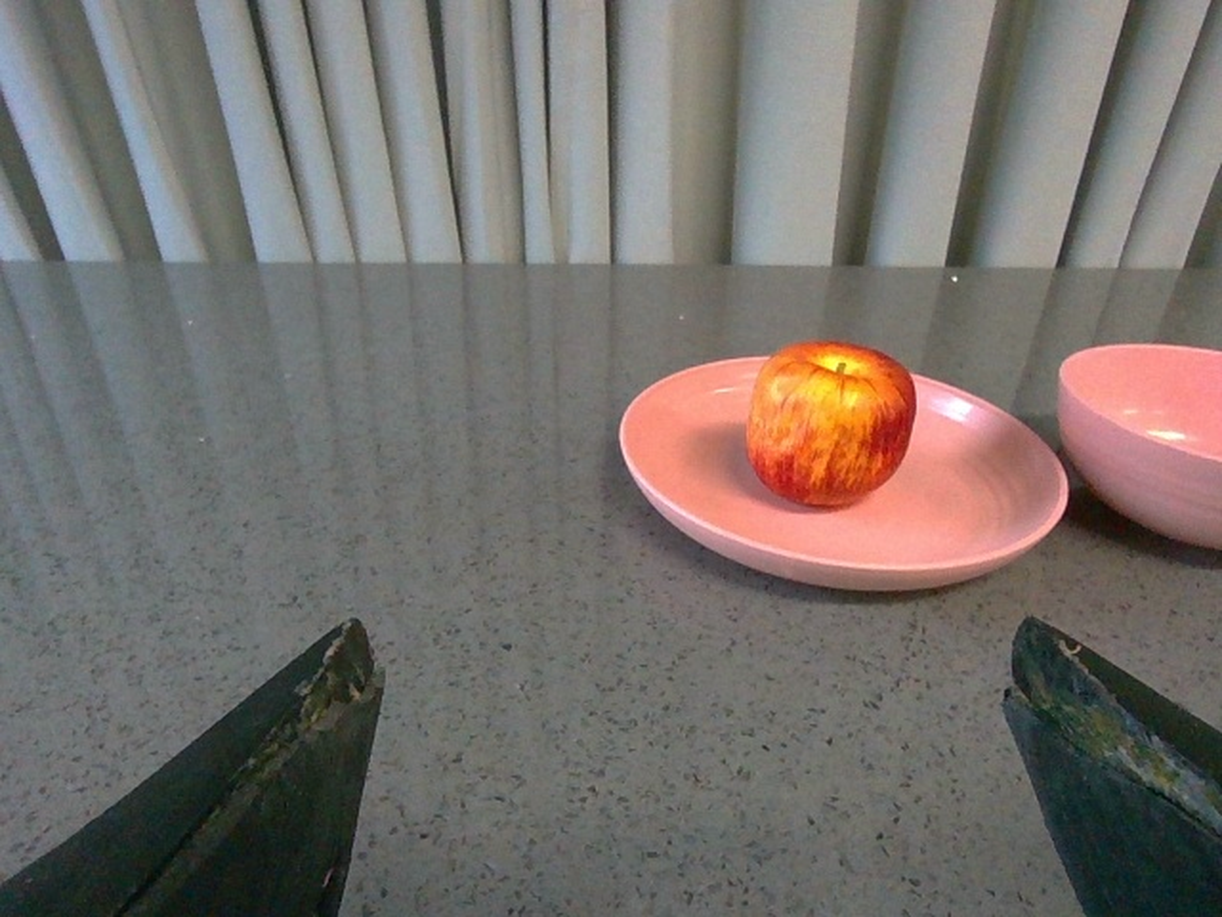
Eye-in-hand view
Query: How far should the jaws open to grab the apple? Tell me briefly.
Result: Something like 2.7 in.
